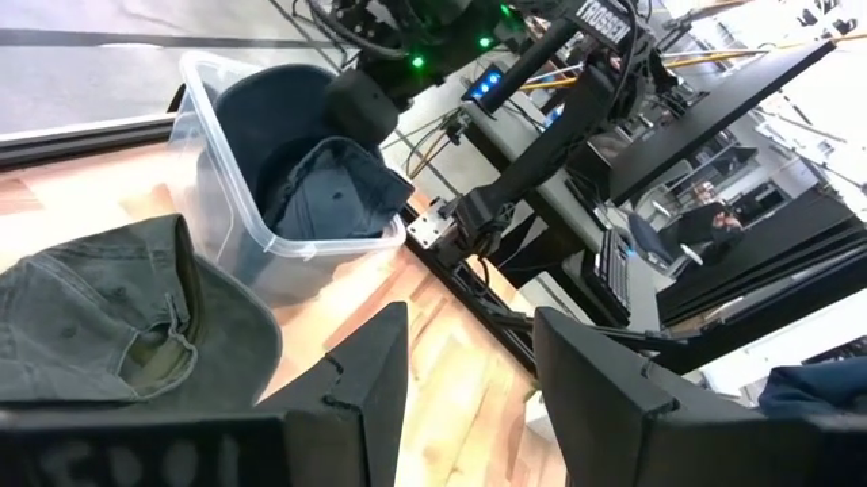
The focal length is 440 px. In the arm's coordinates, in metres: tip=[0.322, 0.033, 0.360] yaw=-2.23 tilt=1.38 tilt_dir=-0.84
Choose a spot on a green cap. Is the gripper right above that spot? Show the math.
Green cap: at (123, 325)
Going straight down, the gripper lands: below the picture
Offset right in the picture: about -0.083 m
Offset up in the picture: about 0.191 m
Picture right, in the arm's axes = (cos(yaw), sin(yaw)) = (cos(-2.23), sin(-2.23)) = (-0.612, -0.790)
Picture up, in the arm's axes = (-sin(yaw), cos(yaw)) = (0.790, -0.612)
Move = offset right * picture right + offset up * picture up = -0.083 * (-0.612, -0.790) + 0.191 * (0.790, -0.612) = (0.202, -0.051) m
Target = tip + move = (0.322, 0.033) + (0.202, -0.051) = (0.524, -0.018) m
Distance to move = sqrt(0.202^2 + (-0.051)^2) = 0.208 m
Lined up (within 0.02 m)? 0.208 >= 0.02, so no
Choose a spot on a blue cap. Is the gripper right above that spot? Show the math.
Blue cap: at (319, 177)
Going straight down, the gripper lands: below the picture
Offset right in the picture: about -0.020 m
Offset up in the picture: about 0.329 m
Picture right, in the arm's axes = (cos(yaw), sin(yaw)) = (cos(-2.23), sin(-2.23)) = (-0.612, -0.790)
Picture up, in the arm's axes = (-sin(yaw), cos(yaw)) = (0.790, -0.612)
Move = offset right * picture right + offset up * picture up = -0.020 * (-0.612, -0.790) + 0.329 * (0.790, -0.612) = (0.272, -0.186) m
Target = tip + move = (0.322, 0.033) + (0.272, -0.186) = (0.594, -0.153) m
Distance to move = sqrt(0.272^2 + (-0.186)^2) = 0.330 m
Lined up (within 0.02 m)? 0.330 >= 0.02, so no
